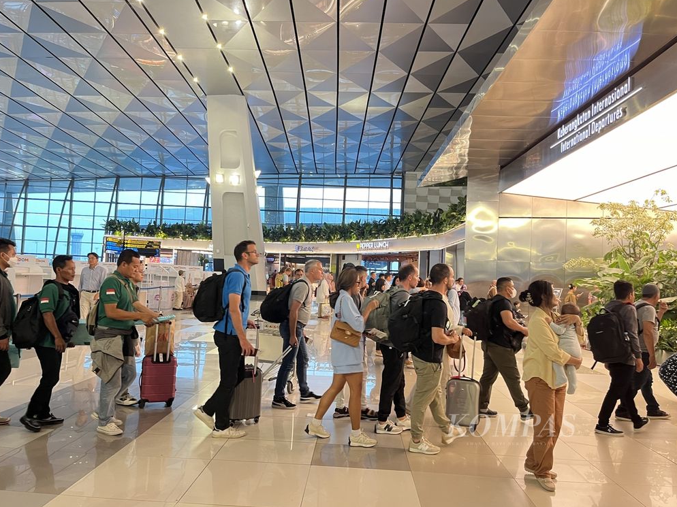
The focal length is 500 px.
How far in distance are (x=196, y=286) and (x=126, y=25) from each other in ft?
30.0

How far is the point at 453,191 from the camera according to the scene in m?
29.0

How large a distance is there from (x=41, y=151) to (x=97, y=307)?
24037 mm

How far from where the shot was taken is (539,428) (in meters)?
3.37

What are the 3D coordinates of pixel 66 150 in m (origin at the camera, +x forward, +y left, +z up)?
(23.78, 13.04, 4.93)

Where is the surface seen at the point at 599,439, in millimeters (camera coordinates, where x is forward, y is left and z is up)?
(4459, -2344, -1674)

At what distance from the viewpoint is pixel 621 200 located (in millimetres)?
12612

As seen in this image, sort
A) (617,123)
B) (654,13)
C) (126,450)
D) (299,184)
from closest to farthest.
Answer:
(126,450)
(654,13)
(617,123)
(299,184)

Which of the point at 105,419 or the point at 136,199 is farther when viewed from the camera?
the point at 136,199

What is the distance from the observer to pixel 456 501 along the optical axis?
3046 mm

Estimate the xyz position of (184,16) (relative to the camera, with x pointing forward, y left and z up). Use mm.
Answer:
(10655, 3301, 5096)

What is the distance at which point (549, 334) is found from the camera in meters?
3.32

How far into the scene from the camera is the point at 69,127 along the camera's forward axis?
1989 centimetres

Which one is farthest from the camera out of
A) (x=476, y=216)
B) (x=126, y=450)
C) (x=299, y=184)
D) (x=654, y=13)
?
(x=299, y=184)

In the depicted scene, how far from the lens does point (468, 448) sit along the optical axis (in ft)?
13.4

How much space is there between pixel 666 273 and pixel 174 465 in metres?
8.24

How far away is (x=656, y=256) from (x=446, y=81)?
7131mm

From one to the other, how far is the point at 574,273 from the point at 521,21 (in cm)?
641

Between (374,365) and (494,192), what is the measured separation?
7106mm

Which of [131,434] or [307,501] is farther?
[131,434]

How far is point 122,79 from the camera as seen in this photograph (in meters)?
14.6

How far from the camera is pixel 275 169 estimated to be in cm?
2859

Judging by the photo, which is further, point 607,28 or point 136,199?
point 136,199
